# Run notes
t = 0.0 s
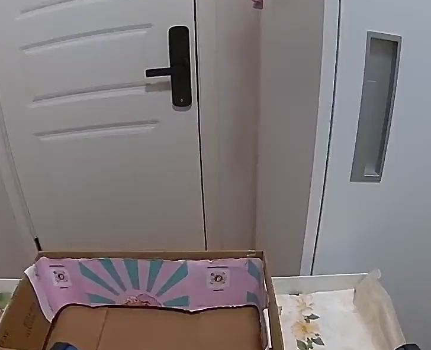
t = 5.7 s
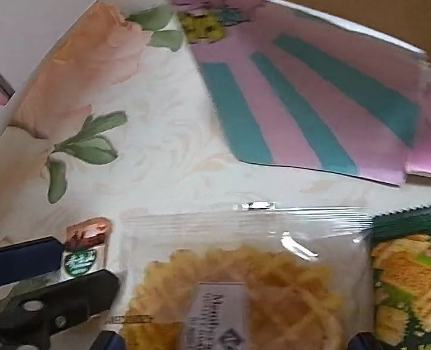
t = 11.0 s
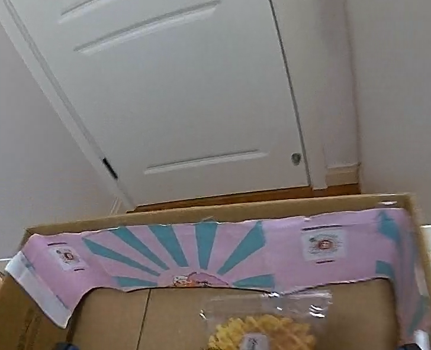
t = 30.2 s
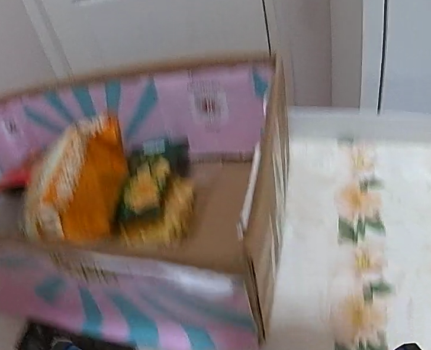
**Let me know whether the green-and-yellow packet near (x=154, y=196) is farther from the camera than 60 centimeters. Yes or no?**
No

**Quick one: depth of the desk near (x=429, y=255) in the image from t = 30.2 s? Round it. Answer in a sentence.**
The depth is 22 centimeters.

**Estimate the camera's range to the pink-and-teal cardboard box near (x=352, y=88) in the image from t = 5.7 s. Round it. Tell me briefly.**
12 centimeters, roughly.

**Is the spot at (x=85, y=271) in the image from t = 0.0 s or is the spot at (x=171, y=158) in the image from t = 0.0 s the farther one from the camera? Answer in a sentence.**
I think the spot at (x=171, y=158) in the image from t = 0.0 s.

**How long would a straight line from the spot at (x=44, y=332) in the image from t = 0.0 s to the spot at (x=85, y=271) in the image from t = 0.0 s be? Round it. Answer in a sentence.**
My estimate is 10 centimeters.

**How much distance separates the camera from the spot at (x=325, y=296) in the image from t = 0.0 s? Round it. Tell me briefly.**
49 centimeters or so.

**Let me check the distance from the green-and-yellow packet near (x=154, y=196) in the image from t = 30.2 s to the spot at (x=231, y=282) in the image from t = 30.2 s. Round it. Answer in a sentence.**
It comes to 13 centimeters.

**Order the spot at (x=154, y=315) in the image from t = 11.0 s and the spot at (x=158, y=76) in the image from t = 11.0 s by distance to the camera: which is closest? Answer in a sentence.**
The spot at (x=154, y=315) in the image from t = 11.0 s is in front.

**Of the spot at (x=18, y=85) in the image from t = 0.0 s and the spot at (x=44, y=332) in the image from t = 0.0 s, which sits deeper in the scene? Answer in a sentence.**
That's the spot at (x=18, y=85) in the image from t = 0.0 s.

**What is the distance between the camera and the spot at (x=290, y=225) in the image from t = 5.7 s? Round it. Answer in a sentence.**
It's roughly 15 centimeters from the lens.

